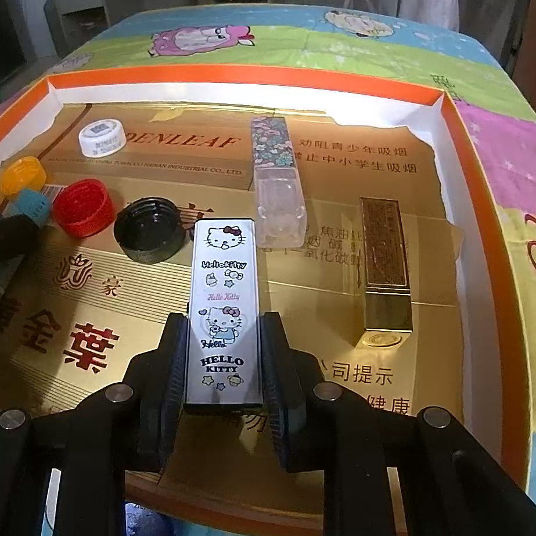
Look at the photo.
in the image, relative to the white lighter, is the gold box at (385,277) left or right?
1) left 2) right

2

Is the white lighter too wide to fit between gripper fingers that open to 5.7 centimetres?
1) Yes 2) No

2

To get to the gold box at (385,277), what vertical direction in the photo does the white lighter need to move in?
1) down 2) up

2

